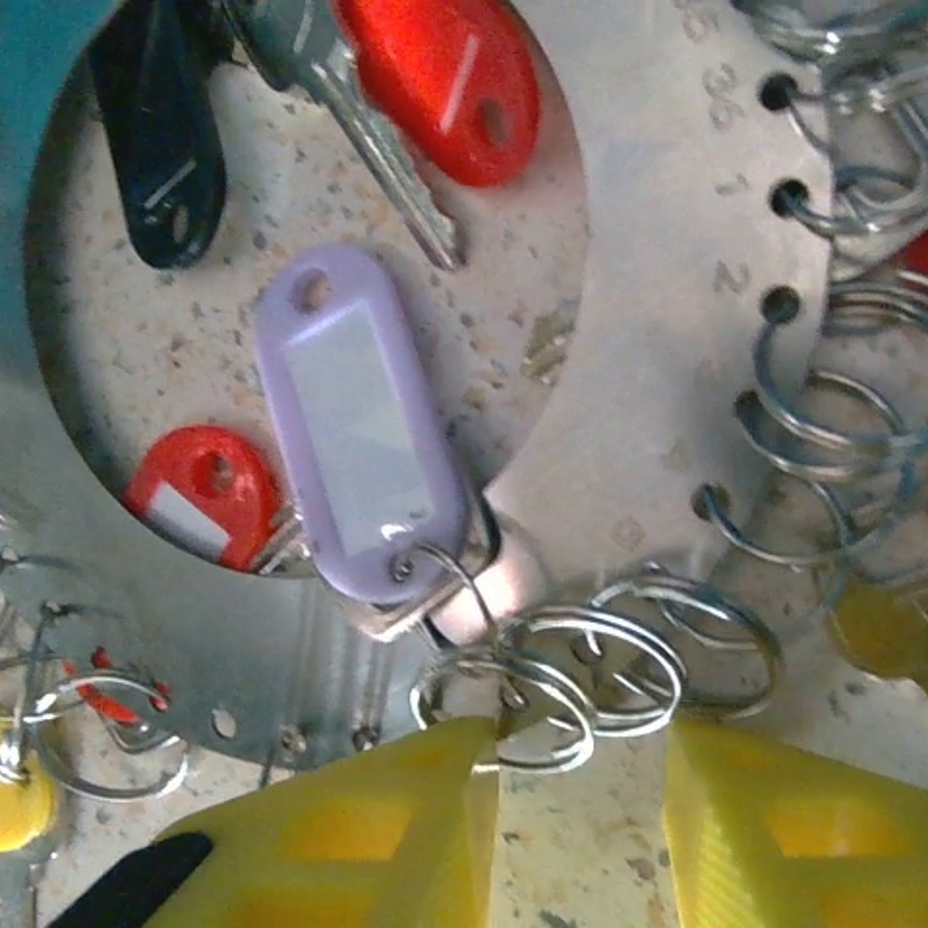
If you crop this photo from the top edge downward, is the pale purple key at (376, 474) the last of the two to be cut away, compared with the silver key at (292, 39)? yes
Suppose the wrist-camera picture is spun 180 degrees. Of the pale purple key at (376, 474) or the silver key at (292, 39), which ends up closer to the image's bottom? the silver key
